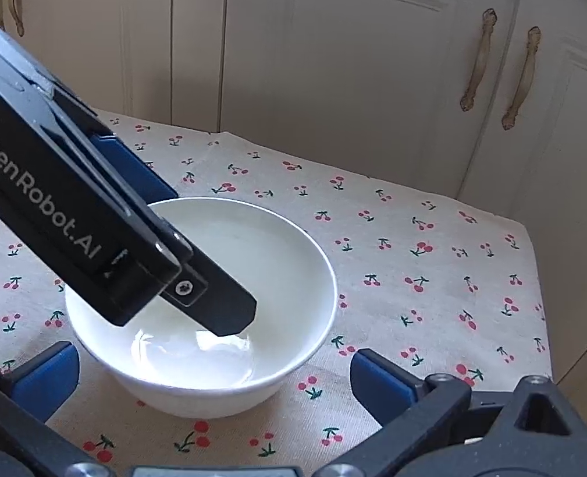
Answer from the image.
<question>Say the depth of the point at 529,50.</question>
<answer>44.0 cm</answer>
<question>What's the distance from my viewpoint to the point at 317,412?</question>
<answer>18.4 cm</answer>
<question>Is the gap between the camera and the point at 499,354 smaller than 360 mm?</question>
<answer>Yes</answer>
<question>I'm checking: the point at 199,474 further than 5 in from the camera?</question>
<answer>No</answer>
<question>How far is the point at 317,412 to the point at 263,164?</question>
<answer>21.6 cm</answer>
